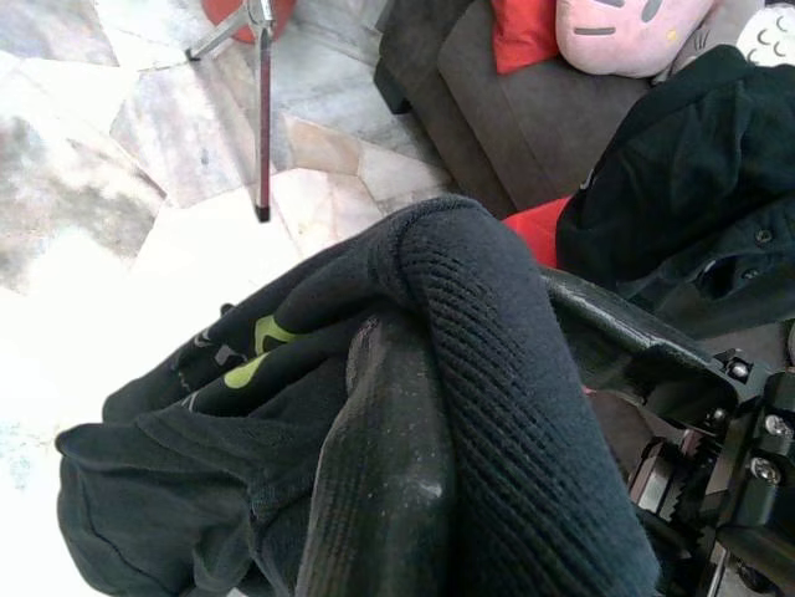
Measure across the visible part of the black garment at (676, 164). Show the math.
Physical size ~ 20.5 cm
Edge pixels: (676, 75), (676, 286)
Size in the image = 286 - 75 = 211 px
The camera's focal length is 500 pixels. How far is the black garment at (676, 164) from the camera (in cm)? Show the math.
Depth = focal length * physical size / size in the image = 500 * 20.5 / 211 = 48.6 cm
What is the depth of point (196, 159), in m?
0.96
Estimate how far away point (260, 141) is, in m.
0.91
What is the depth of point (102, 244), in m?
0.81
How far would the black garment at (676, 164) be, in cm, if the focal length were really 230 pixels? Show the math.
Depth = focal length * physical size / size in the image = 230 * 20.5 / 211 = 22.3 cm
